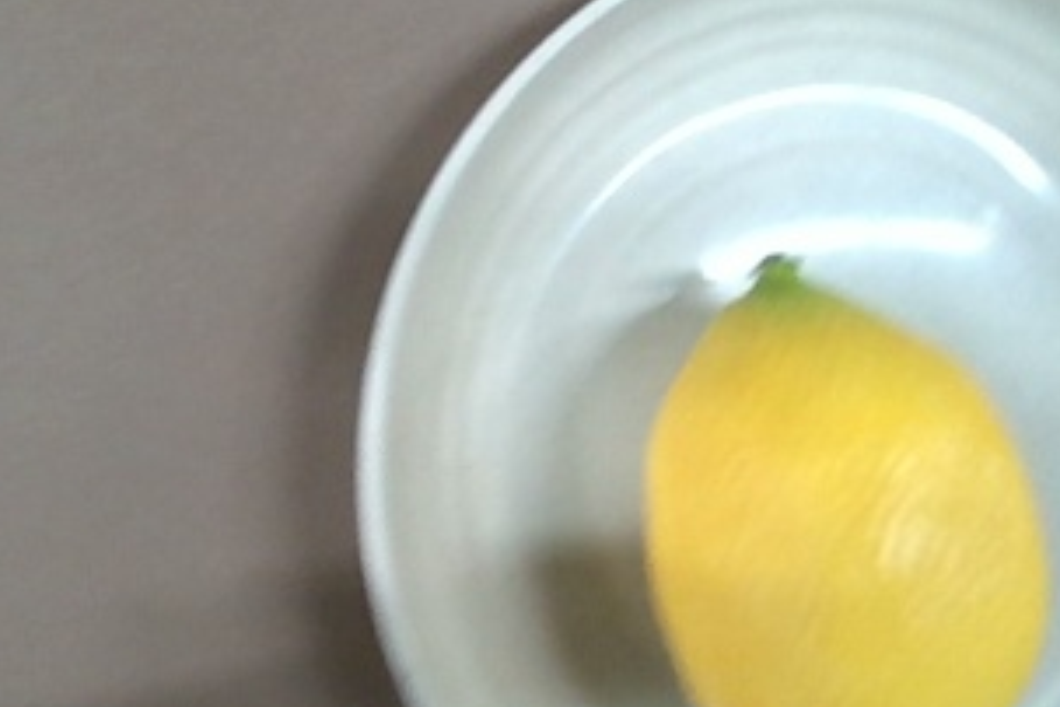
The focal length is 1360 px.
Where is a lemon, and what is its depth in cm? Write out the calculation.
Location: (841, 512)
Edge pixels: (652, 436), (1033, 665)
Apparent size = √((1033 - 652)² + (665 - 436)²) = 445 px
Physical size ≈ 7.1 cm
Depth = focal length · physical size / apparent size = 1360 · 7.1 / 445 = 21.7 cm
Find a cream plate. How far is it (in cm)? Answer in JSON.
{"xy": [935, 103], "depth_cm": 26.1}
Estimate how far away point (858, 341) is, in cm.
22.1
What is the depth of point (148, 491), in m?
0.245
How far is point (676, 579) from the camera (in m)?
0.224
